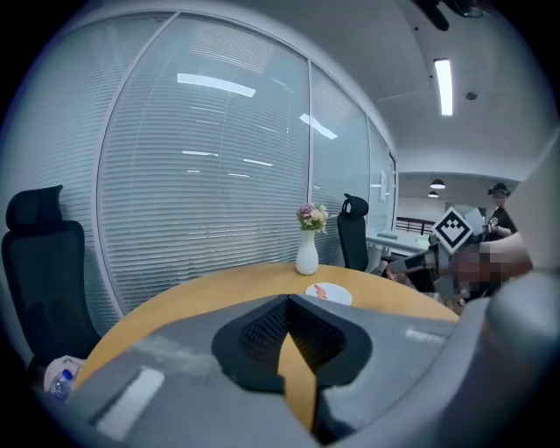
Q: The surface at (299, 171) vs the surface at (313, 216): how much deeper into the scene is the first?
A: It's 30.0 centimeters farther away.
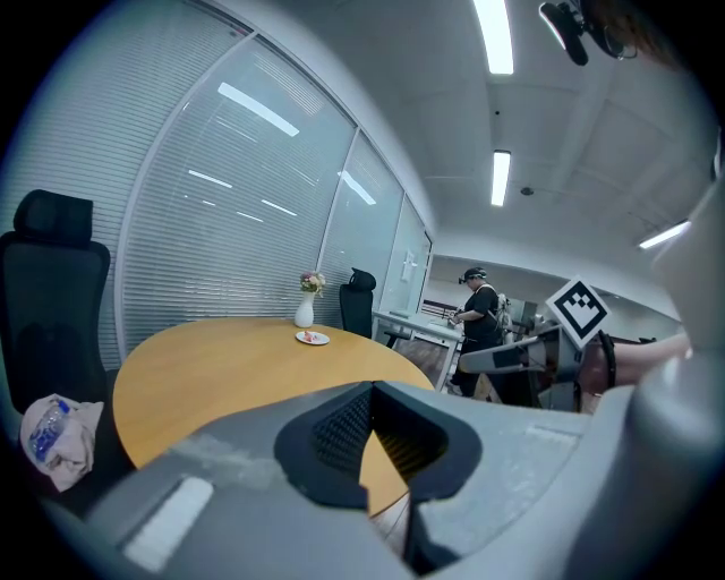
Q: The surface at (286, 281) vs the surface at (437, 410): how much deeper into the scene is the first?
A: It's 96.5 centimeters farther away.
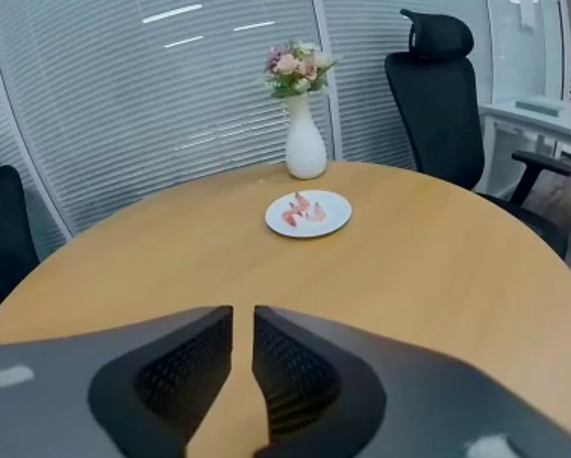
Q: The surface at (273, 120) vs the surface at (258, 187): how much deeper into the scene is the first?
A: It's 14.9 centimeters farther away.
